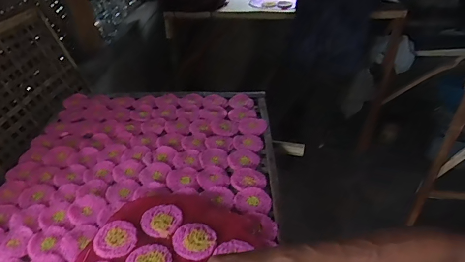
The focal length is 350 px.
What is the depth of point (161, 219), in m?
0.69
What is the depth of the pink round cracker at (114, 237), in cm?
65.8
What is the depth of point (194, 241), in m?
0.65
